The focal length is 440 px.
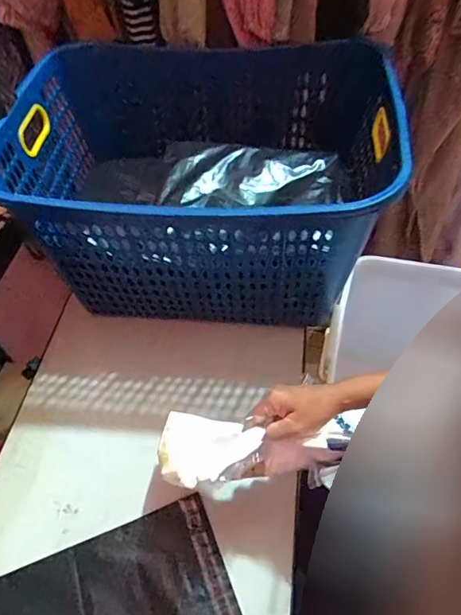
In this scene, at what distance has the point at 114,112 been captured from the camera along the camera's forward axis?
0.84 m

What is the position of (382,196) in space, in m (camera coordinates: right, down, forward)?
(0.169, -0.121, 0.500)

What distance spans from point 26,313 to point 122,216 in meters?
0.72

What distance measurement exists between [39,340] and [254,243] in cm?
84.6

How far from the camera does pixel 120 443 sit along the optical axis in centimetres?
66.3

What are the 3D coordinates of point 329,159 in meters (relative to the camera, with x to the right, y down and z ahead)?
(0.159, -0.236, 0.732)

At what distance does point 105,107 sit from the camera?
0.84 meters

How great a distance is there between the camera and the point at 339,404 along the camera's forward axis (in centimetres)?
47.5

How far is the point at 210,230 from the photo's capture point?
22.20 inches

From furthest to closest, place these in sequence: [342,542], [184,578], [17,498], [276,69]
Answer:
[276,69] → [17,498] → [184,578] → [342,542]

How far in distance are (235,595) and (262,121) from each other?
762mm

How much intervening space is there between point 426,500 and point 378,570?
0.09 m

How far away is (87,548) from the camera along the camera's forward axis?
0.57m

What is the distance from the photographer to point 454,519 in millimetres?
446

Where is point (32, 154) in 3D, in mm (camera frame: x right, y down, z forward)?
(-299, -229, 688)

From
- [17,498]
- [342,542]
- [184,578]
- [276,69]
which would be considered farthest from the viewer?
[276,69]

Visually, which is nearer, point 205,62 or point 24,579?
point 24,579

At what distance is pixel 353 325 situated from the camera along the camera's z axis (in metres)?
0.88

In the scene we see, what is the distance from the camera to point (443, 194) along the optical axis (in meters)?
1.02

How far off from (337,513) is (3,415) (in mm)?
940

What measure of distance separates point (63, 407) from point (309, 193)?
0.51 metres

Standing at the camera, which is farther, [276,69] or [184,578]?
[276,69]

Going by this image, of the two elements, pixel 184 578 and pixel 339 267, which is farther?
pixel 339 267
